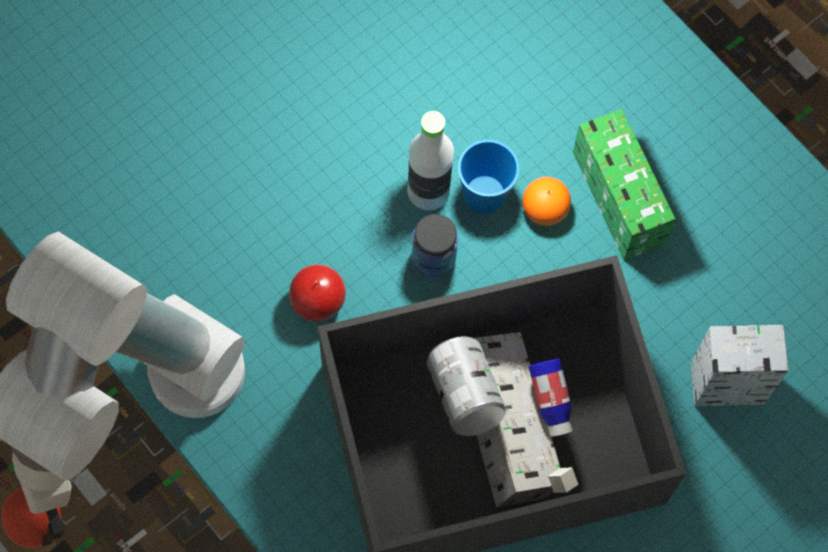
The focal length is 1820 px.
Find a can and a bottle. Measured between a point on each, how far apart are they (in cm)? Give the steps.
Can: pixel (466, 386), depth ≈ 231.2 cm
Bottle: pixel (430, 164), depth ≈ 242.3 cm
Offset in the image plane ≈ 29.3 cm
Depth offset = 242.3 − 231.2 = 11.1 cm
Total distance = √(offset in the image plane² + depth offset²) = √(29.3² + 11.1²) = 31.3 cm
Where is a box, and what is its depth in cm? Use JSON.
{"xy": [521, 429], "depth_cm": 237.5}
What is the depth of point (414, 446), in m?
2.444
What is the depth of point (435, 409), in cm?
246.2
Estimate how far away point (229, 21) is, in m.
2.660
